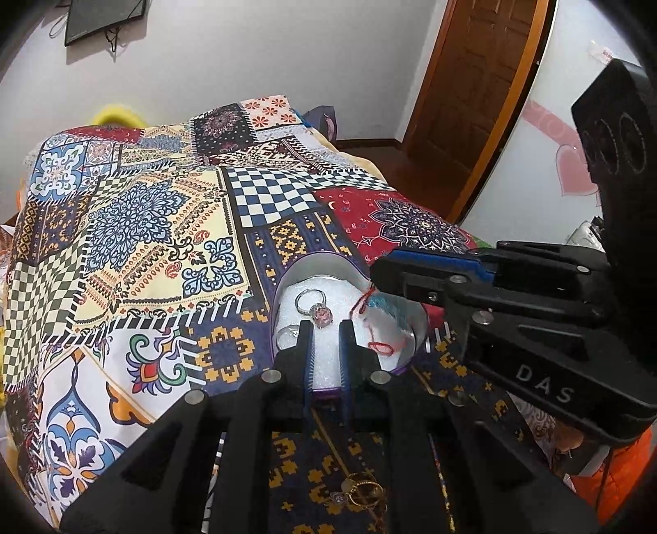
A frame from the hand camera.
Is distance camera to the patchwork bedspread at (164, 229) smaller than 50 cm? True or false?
True

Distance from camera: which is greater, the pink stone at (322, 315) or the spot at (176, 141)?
The spot at (176, 141)

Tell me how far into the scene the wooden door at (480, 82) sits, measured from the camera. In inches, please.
43.6 in

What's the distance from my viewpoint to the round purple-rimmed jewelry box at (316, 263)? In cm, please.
17.7 cm

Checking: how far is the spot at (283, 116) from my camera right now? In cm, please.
56.3 cm

